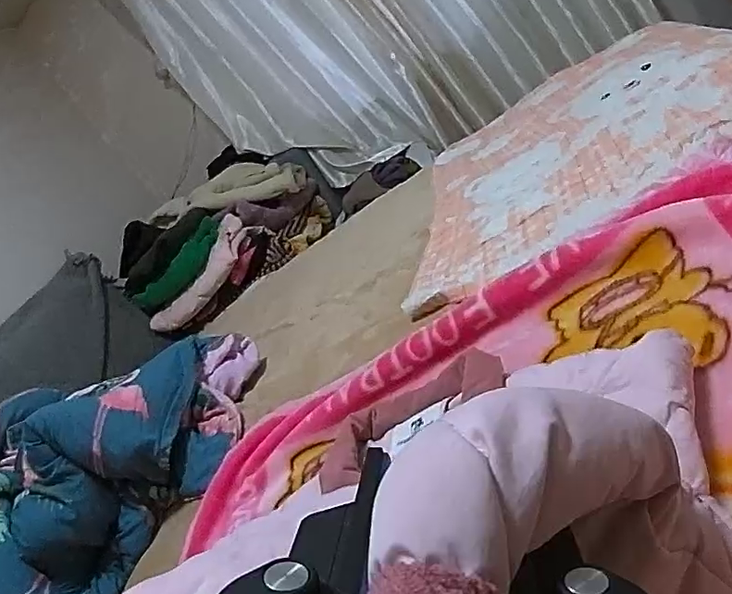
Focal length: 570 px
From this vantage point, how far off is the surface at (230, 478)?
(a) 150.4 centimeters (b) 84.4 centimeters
b
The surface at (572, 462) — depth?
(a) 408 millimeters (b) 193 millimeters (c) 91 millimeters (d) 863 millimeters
c
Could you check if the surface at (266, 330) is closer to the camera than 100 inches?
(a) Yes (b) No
a
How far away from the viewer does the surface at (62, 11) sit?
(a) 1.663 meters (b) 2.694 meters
b
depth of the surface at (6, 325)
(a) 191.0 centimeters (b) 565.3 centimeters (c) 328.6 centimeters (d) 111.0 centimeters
a
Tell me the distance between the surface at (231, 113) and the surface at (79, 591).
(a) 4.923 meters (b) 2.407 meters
b
